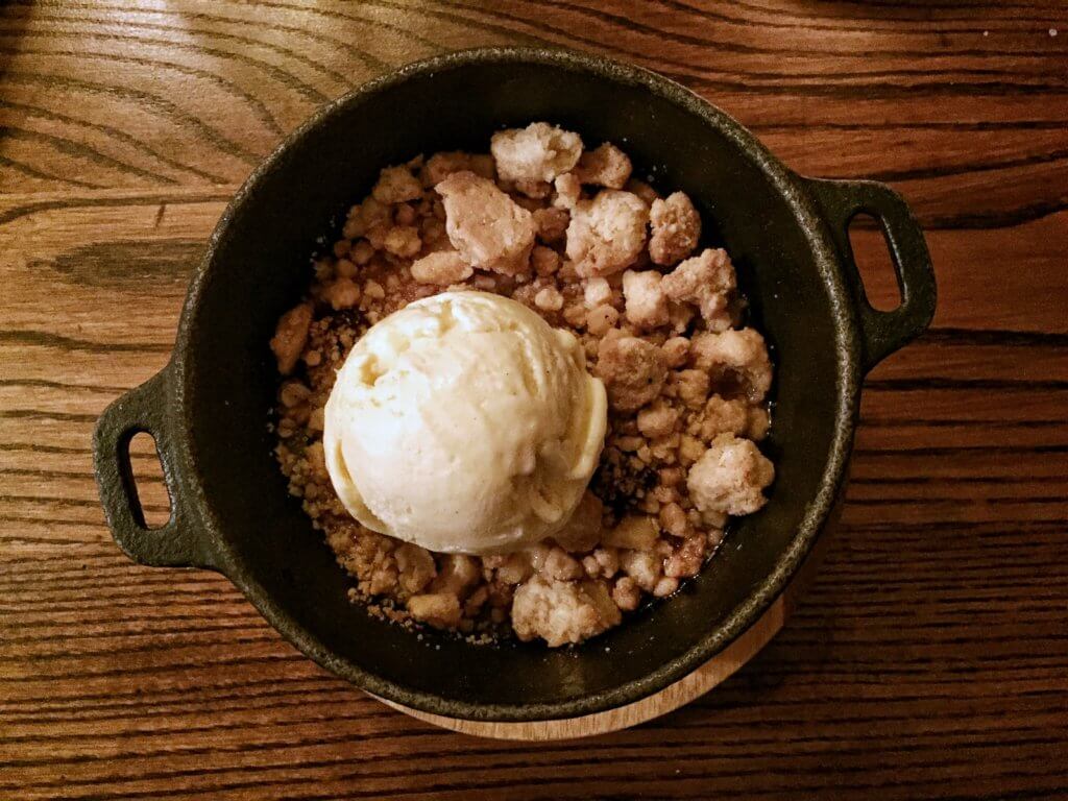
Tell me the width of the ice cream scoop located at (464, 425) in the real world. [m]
0.060 metres.
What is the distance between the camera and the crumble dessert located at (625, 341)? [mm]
261 millimetres.
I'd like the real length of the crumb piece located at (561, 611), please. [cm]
2.4 centimetres.
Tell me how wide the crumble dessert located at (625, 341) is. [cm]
11.3 centimetres.
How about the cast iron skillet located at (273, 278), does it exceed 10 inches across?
No.
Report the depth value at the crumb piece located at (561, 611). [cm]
26.4 centimetres.
